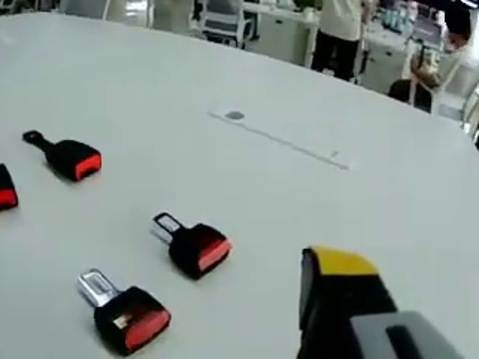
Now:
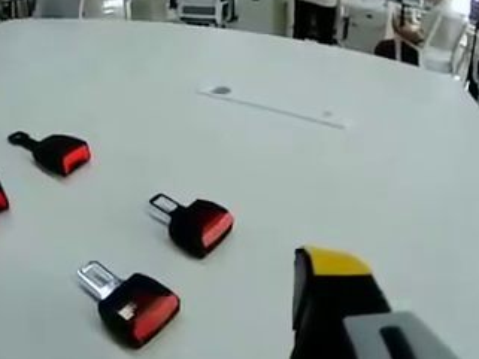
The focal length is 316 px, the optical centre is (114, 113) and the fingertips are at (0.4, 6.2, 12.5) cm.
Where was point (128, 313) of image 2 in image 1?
[122, 323]
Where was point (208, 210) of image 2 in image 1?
[208, 235]
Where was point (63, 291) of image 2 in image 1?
[63, 294]
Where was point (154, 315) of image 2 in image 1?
[146, 327]
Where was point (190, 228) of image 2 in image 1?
[189, 250]
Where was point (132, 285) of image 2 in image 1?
[128, 297]
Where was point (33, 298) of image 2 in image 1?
[33, 298]
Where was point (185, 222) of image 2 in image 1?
[185, 244]
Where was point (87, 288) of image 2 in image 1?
[86, 294]
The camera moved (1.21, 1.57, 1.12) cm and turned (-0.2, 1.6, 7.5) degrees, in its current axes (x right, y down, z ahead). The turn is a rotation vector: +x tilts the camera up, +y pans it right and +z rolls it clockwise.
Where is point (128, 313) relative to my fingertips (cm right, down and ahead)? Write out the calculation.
Same point in image 1: (122, 323)
Lens distortion: too large to triangulate
Depth by eye ≈ 19.0 cm
Right of the camera ≈ 1.0 cm
Down from the camera ≈ 14.2 cm
From the fingertips = (right, down, depth) − fingertips = (1.0, 14.2, 19.0) − (0.4, 6.2, 12.5) = (0.6, 8.0, 6.5) cm
Between the fingers? no
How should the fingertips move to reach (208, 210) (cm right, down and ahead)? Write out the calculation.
Same point in image 1: (208, 235)
Lens distortion: too large to triangulate
Depth by eye ≈ 27.6 cm
Right of the camera ≈ 8.7 cm
Down from the camera ≈ 9.1 cm
From the fingertips = (right, down, depth) − fingertips = (8.7, 9.1, 27.6) − (0.4, 6.2, 12.5) = (8.3, 2.9, 15.1) cm
Between the fingers? no
